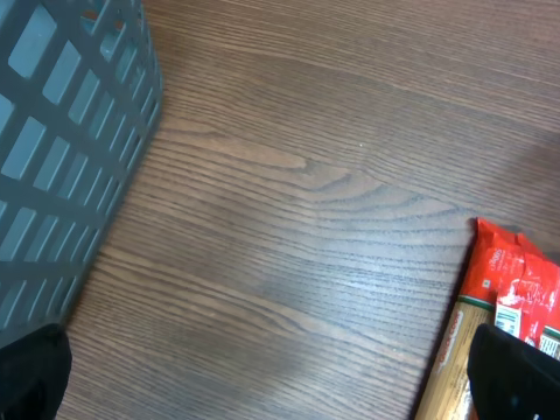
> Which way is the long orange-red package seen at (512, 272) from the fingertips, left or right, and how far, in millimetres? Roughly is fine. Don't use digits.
One hundred eighty-one millimetres to the right.
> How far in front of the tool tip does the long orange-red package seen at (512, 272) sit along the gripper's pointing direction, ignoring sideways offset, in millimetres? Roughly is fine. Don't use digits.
One hundred fifty-six millimetres.
